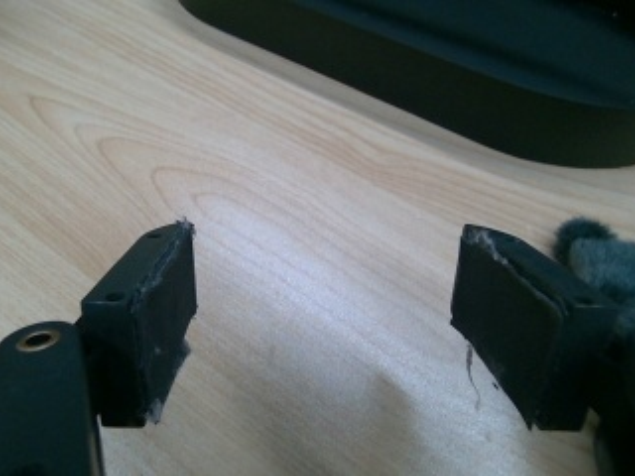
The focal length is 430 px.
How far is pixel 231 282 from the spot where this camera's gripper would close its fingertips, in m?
0.039

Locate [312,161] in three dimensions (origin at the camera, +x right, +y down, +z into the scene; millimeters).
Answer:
(-2, -31, 173)

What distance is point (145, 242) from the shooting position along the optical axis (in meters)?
0.086

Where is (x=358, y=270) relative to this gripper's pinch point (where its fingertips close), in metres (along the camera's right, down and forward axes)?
(0.012, 0.004, 0.032)

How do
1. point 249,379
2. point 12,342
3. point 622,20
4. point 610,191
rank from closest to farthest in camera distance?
point 12,342
point 249,379
point 610,191
point 622,20

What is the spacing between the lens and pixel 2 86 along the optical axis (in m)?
0.186

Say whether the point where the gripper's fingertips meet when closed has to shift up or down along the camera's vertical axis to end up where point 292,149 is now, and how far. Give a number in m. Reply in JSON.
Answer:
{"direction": "up", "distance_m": 0.042}

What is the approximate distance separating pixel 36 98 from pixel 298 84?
0.386 feet

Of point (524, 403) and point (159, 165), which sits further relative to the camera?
point (159, 165)

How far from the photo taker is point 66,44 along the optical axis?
208 millimetres

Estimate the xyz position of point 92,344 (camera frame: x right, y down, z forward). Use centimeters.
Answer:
(-3.5, 1.7, 6.6)

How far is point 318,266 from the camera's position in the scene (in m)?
0.144

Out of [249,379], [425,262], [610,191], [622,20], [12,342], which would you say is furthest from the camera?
[622,20]

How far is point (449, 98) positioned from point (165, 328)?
0.150 m

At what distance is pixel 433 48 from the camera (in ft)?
0.731

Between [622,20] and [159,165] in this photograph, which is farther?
[622,20]

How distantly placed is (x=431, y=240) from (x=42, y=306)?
129mm

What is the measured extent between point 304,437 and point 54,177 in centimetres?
13.0

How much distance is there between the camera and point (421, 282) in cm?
14.4

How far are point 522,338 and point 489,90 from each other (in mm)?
120

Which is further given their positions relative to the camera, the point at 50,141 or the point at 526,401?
the point at 50,141

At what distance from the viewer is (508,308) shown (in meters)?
0.081

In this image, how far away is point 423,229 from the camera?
0.157 metres

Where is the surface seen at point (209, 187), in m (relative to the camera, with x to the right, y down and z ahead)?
(-0.041, -0.019, 0.160)

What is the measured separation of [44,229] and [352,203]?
109mm

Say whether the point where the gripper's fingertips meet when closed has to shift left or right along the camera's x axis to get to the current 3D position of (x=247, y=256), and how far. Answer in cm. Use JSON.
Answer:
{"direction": "left", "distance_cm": 2.5}

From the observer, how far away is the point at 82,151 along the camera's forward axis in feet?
0.544
